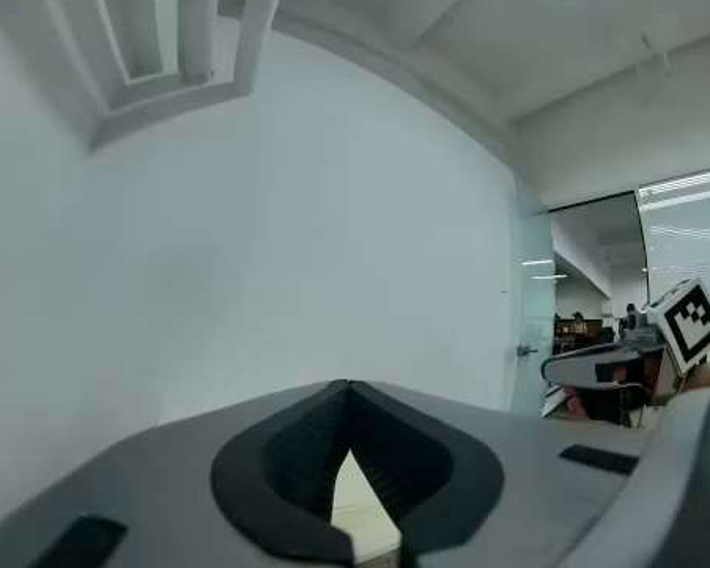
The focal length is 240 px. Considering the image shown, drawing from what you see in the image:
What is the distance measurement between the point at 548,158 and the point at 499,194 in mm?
1218

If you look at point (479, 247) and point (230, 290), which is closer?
point (230, 290)

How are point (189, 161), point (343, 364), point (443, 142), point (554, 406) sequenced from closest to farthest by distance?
point (189, 161)
point (343, 364)
point (443, 142)
point (554, 406)

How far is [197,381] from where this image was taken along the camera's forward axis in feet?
2.31

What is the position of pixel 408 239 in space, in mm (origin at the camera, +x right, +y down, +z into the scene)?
(269, -219, 1158)

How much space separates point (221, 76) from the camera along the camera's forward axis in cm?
71.0

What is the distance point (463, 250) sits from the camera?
1.37 m

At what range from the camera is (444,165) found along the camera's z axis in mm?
1335

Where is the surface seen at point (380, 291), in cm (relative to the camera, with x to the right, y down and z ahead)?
(11.4, 3.6, 106.7)

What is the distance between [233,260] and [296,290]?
25.5 cm

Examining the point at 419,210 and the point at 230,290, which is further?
the point at 419,210

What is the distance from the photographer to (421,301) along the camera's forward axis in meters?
1.19

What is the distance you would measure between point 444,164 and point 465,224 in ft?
1.32

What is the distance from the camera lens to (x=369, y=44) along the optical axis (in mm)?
1259

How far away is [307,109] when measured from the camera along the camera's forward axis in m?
0.91

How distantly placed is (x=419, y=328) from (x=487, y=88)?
2.66m

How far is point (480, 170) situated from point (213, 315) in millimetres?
1906

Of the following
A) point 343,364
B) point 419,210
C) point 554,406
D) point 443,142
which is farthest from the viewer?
point 554,406

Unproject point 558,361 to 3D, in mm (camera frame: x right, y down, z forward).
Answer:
(209, 83, 199)

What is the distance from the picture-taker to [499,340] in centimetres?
156.1

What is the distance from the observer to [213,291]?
74.0 centimetres

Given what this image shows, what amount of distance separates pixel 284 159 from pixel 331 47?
0.84 metres

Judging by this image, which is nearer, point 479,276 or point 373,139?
point 373,139
